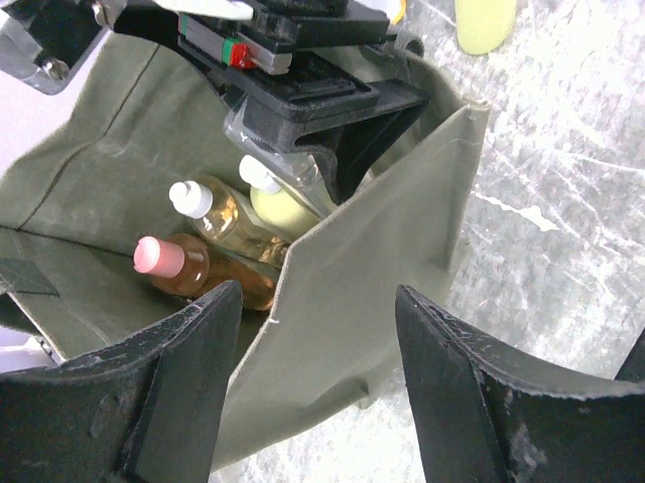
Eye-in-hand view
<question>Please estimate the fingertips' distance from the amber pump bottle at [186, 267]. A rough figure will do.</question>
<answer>23 centimeters</answer>
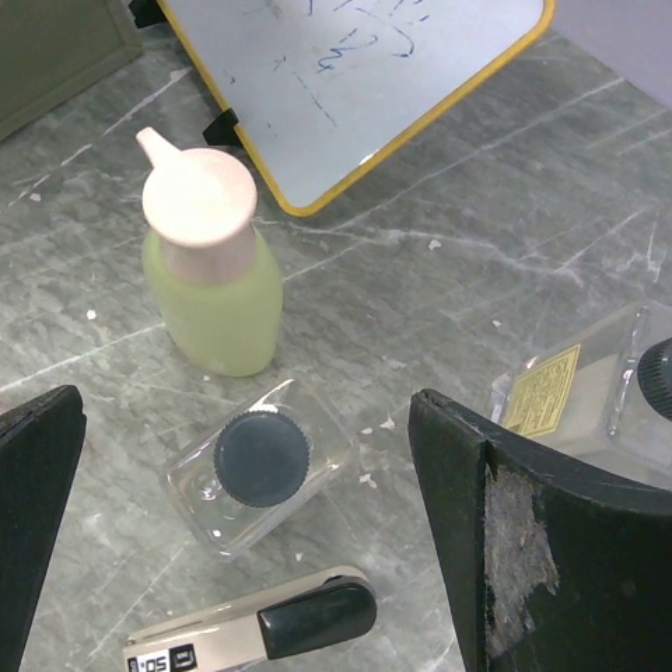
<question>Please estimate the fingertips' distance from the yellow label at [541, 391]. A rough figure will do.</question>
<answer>22 centimeters</answer>
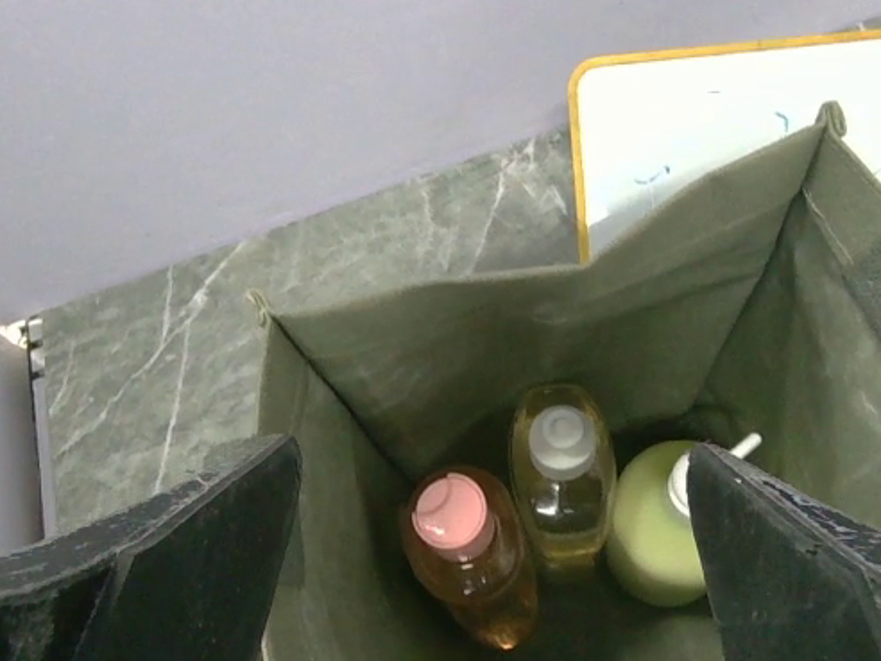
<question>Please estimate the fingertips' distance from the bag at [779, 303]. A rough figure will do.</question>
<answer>20 centimeters</answer>
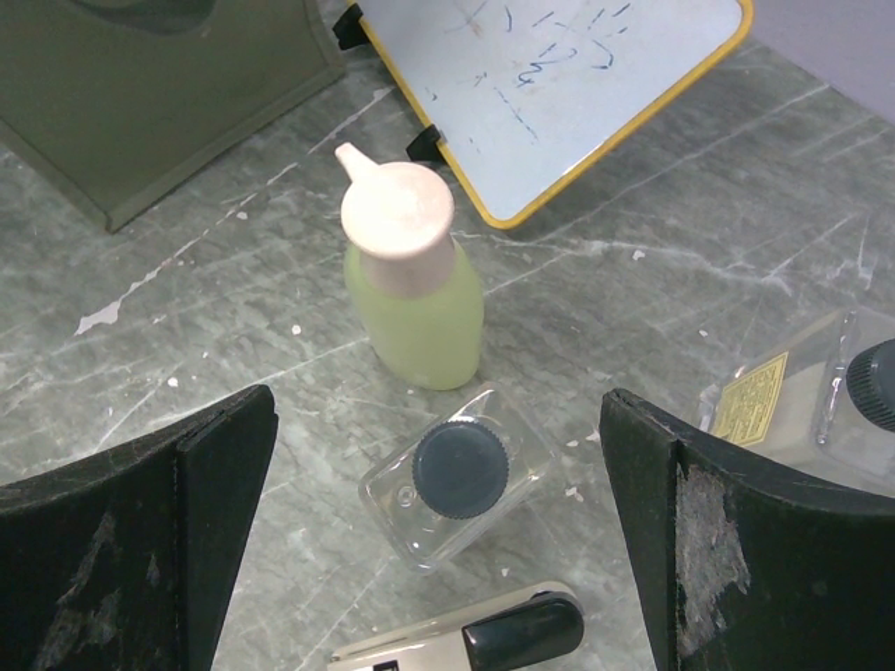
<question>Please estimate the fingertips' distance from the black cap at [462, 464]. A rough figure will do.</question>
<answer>6 centimeters</answer>
